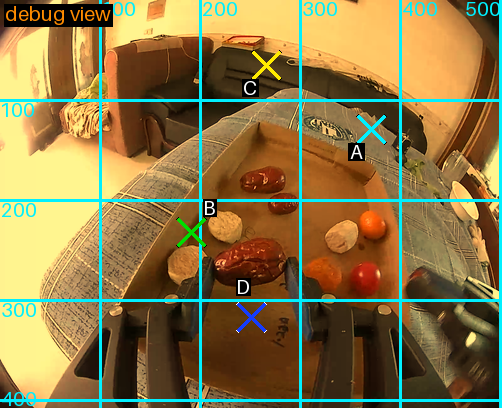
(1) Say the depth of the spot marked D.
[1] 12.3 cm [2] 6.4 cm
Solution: [1]
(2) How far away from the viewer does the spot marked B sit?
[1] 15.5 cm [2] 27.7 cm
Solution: [1]
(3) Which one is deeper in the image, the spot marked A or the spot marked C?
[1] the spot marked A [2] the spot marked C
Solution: [2]
